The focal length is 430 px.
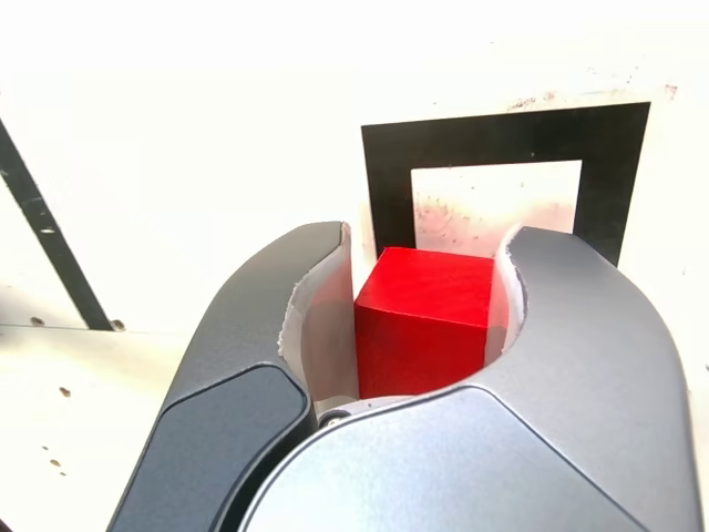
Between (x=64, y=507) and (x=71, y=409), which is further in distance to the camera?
(x=64, y=507)

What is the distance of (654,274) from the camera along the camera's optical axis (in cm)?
17.0

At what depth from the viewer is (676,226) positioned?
0.159 metres

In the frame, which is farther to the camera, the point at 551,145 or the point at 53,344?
the point at 53,344

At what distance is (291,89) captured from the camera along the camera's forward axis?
0.165 meters

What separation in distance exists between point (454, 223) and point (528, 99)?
0.175 feet

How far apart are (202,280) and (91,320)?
0.094 metres

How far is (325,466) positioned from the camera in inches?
2.16

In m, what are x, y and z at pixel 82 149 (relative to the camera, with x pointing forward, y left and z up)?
(0.200, 0.125, 0.055)

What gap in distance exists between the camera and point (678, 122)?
0.466 feet

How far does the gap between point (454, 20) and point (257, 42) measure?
0.232ft

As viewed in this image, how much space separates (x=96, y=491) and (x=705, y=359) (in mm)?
467

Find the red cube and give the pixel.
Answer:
(425, 319)

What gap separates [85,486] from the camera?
0.391 meters

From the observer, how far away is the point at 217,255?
21.5cm

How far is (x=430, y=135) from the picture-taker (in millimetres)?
162

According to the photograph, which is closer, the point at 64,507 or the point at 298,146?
the point at 298,146

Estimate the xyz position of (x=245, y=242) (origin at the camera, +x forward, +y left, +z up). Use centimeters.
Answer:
(20.7, 5.1, 1.2)
